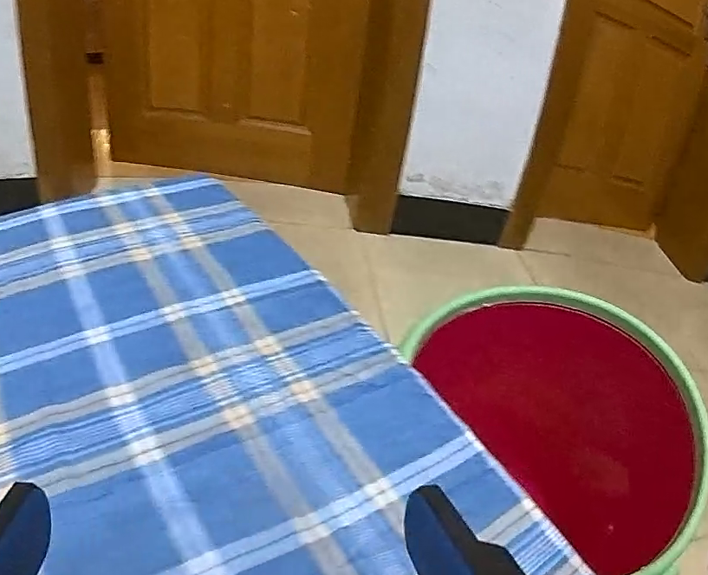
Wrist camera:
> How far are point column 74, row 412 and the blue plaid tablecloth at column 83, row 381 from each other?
0.021 m.
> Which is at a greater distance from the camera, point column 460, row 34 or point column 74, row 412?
Point column 460, row 34.
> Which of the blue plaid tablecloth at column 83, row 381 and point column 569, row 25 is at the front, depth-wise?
The blue plaid tablecloth at column 83, row 381.
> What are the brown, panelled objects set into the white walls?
They are wooden doors.
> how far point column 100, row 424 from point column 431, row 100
1.255 m.
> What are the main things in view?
Plaid cloth, round red-and-green object, wooden doors, tiled floor, white wall, gripper fingers
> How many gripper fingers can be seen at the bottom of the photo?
Two gripper fingers can be seen.
